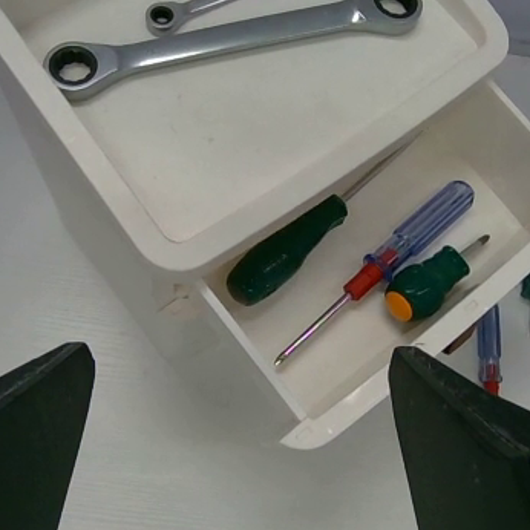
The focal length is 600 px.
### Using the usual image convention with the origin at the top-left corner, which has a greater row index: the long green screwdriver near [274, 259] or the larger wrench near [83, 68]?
the long green screwdriver

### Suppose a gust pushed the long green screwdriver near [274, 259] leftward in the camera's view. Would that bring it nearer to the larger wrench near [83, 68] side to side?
yes

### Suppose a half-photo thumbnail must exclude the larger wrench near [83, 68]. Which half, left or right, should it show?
right

